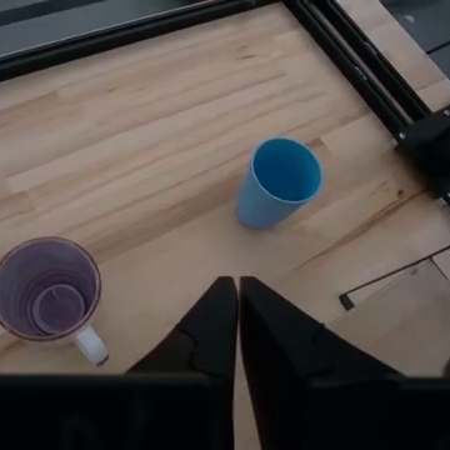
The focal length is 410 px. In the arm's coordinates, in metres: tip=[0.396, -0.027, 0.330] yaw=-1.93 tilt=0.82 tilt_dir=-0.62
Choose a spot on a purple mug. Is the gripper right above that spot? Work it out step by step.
Purple mug: at (44, 290)
Going straight down, the gripper lands at: (124, 385)
Offset right in the picture ≈ -0.086 m
Offset up in the picture ≈ 0.082 m
Picture right, in the arm's axes = (cos(yaw), sin(yaw)) = (cos(-1.93), sin(-1.93)) = (-0.352, -0.936)
Picture up, in the arm's axes = (-sin(yaw), cos(yaw)) = (0.936, -0.352)
Move = offset right · picture right + offset up · picture up = -0.086 · (-0.352, -0.936) + 0.082 · (0.936, -0.352) = (0.107, 0.052) m
Target = tip + move = (0.396, -0.027) + (0.107, 0.052) = (0.503, 0.025) m
Distance to move = √(0.107² + 0.052²) = 0.119 m
Lined up (within 0.02 m)? 0.119 ≥ 0.02, so no
